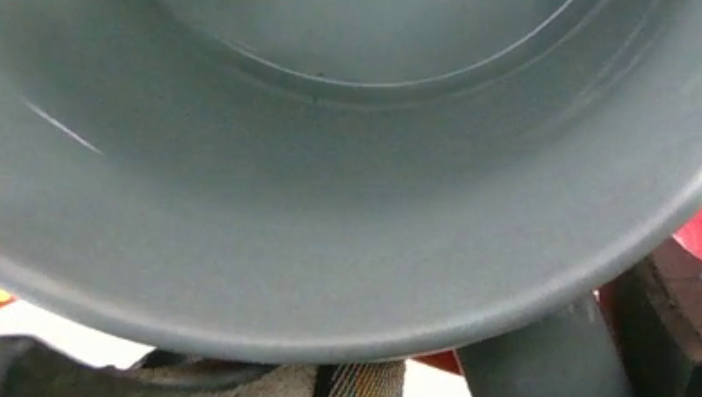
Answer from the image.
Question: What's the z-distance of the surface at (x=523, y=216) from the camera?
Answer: Relative to the camera, the surface at (x=523, y=216) sits at a depth of 73 mm.

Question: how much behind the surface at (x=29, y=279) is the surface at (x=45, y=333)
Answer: Behind the surface at (x=29, y=279), at a greater camera distance, sits the surface at (x=45, y=333), by 111 mm.

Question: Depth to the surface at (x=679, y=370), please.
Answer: From where the picture was taken, the surface at (x=679, y=370) is about 73 mm away.

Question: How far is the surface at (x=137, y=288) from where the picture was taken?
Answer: In camera coordinates, the surface at (x=137, y=288) has a depth of 79 mm.

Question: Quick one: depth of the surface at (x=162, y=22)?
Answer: In camera coordinates, the surface at (x=162, y=22) has a depth of 122 mm.

